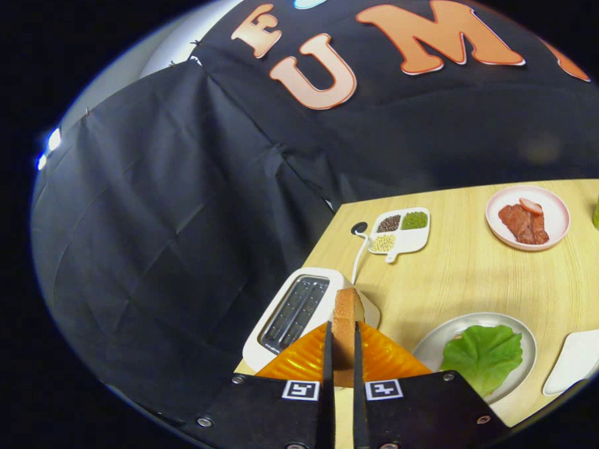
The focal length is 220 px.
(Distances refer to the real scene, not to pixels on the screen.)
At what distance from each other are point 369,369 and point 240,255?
94.1 centimetres

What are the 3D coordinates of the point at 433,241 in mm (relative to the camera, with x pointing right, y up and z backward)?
(306, -42, -429)

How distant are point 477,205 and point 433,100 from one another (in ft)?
1.19

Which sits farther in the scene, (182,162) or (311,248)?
(311,248)

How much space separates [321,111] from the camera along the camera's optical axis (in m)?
0.73

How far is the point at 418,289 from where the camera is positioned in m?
0.36

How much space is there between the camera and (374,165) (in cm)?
79.8

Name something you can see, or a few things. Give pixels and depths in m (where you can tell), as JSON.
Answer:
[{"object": "round plate", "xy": [435, 342], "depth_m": 0.240}, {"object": "empty white tray", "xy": [576, 360]}, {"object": "toaster", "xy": [296, 313], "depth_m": 0.286}, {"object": "leafy greens", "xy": [484, 355], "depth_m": 0.156}, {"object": "white cord", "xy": [358, 255]}, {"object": "pink plate", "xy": [555, 218]}]

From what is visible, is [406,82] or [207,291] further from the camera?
[207,291]

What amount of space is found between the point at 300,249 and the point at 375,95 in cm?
85.3

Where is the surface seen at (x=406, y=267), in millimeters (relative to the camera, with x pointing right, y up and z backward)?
(232, -109, -424)

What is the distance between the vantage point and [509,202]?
12.92 inches

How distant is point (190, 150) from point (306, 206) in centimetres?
65.7

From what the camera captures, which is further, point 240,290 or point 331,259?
point 240,290

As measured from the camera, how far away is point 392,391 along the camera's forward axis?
0.05 m

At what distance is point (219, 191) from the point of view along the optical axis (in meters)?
0.91

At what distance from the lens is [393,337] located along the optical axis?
310mm

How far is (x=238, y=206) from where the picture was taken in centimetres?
98.0
